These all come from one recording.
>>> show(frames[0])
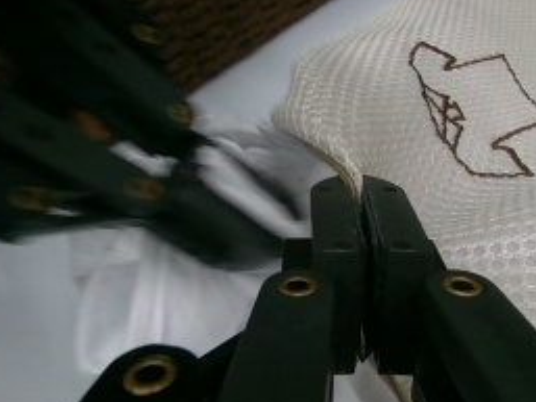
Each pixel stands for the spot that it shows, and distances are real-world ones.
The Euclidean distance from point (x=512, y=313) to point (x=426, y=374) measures two centimetres.
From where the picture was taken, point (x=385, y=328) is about eight centimetres away.
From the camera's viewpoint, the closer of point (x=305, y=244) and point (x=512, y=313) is point (x=512, y=313).
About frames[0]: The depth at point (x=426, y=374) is seven centimetres.
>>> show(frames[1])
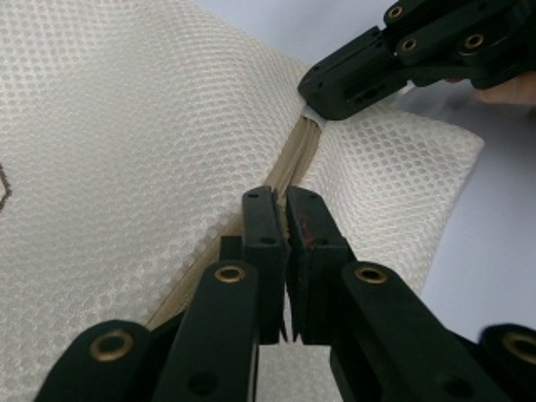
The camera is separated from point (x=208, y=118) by fifteen centimetres.
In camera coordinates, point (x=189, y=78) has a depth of sixteen centimetres.
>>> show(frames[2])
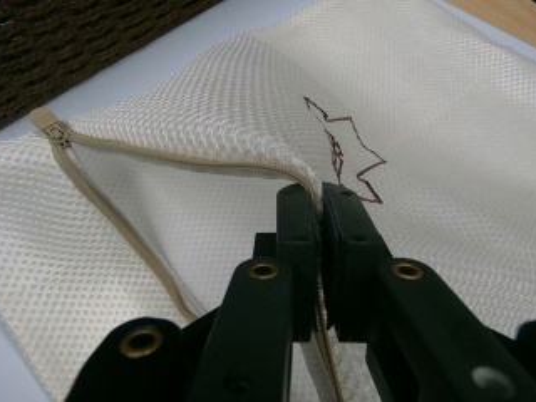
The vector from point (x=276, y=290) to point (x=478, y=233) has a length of twenty centimetres.
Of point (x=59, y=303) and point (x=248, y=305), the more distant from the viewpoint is point (x=59, y=303).
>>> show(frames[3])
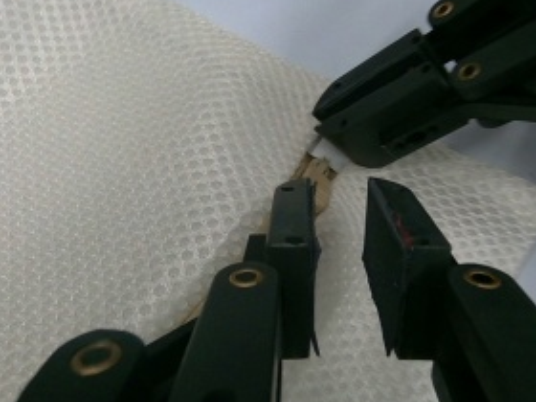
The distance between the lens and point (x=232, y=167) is fourteen centimetres.
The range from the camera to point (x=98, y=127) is fifteen centimetres.
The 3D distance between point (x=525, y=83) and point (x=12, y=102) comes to sixteen centimetres.
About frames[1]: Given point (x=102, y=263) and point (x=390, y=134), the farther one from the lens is point (x=390, y=134).
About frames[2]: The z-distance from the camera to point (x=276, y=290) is seven centimetres.
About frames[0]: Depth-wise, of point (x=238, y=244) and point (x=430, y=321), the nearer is point (x=430, y=321).
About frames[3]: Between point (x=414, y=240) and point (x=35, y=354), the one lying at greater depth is point (x=35, y=354).
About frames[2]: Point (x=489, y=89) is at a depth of twenty-seven centimetres.
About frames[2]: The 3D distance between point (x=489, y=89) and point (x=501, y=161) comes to six centimetres.
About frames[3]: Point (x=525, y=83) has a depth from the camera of ten centimetres.
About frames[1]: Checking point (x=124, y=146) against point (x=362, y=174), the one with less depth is point (x=124, y=146).
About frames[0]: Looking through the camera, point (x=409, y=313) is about eight centimetres away.
